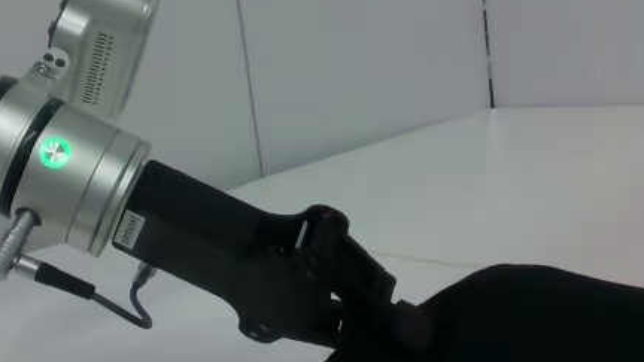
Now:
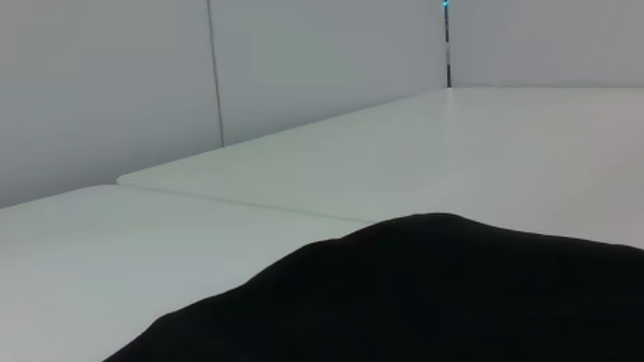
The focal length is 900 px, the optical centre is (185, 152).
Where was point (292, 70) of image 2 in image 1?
[330, 92]
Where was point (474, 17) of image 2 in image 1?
[516, 30]
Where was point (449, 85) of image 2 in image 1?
[492, 104]
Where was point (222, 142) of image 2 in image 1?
[261, 167]
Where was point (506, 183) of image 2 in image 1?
[551, 207]
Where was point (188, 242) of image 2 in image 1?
hidden
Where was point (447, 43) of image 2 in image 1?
[489, 57]
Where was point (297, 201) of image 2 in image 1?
hidden
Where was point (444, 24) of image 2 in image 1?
[485, 39]
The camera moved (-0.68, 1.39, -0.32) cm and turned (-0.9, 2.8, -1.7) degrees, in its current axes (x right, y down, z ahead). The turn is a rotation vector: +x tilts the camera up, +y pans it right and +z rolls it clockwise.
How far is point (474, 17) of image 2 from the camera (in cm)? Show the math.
Same point in image 1: (516, 30)
Lens distortion: small
Without the rotation = (516, 30) rotated by (0.9, -2.8, 1.7) degrees = (471, 27)
Shift in y = 27 − 17 = 10 px
Pixels from centre = 27 − 152 = -125 px
Depth = (focal length × move down − pixels from centre × move ahead) ÷ shift = (900 × 1.39 − (-125) × (-0.32)) ÷ 10 = (1251 − 40) ÷ 10 = 1211 ÷ 10 = 121.1 cm
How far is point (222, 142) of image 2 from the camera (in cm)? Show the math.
Same point in image 1: (261, 167)
Lens distortion: small
Without the rotation = (261, 167) rotated by (0.9, -2.8, 1.7) degrees = (217, 154)
Shift in y = 154 − 142 = 12 px
Pixels from centre = 154 − 152 = 2 px
Depth = (focal length × move down − pixels from centre × move ahead) ÷ shift = (900 × 1.39 − 2 × (-0.32)) ÷ 12 = (1251 − (-0.64)) ÷ 12 = 1251.64 ÷ 12 = 104.3 cm
